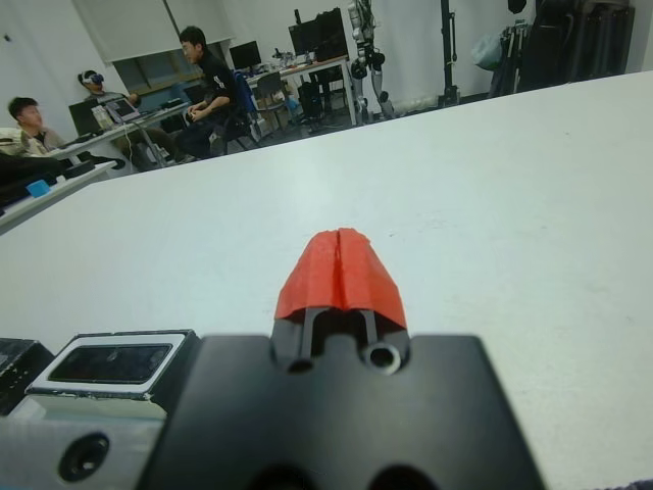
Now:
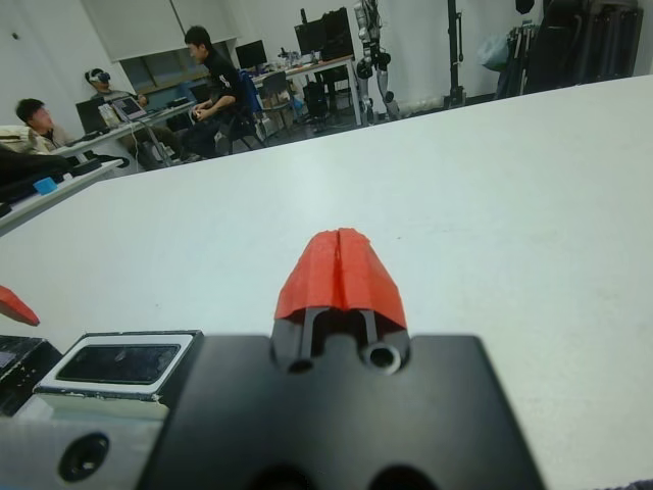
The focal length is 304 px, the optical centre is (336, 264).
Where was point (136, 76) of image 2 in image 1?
[129, 77]
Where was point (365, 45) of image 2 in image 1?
[359, 45]
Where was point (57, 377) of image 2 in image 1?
[49, 378]
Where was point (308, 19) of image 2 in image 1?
[302, 20]
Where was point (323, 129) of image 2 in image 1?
[318, 129]
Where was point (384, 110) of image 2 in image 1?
[378, 110]
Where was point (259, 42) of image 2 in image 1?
[253, 43]
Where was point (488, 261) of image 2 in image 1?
[480, 257]
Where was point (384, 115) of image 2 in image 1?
[378, 115]
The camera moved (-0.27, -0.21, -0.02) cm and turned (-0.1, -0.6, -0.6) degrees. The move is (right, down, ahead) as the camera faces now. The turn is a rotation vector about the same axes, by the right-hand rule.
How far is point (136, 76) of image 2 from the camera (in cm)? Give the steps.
Match in image 1: (129, 77)
Lens distortion: small
Without the rotation = (129, 77) rotated by (0.1, 0.6, 0.6) degrees = (135, 75)
Disparity in x = 135 − 136 = -1 px, too small to triangulate
Depth by eye ≈ 305.7 cm
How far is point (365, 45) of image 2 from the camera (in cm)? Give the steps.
Match in image 1: (359, 45)
Lens distortion: small
Without the rotation = (359, 45) rotated by (0.1, 0.6, 0.6) degrees = (365, 44)
Disparity in y = 44 − 45 = -1 px, too small to triangulate
Depth by eye ≈ 242.3 cm
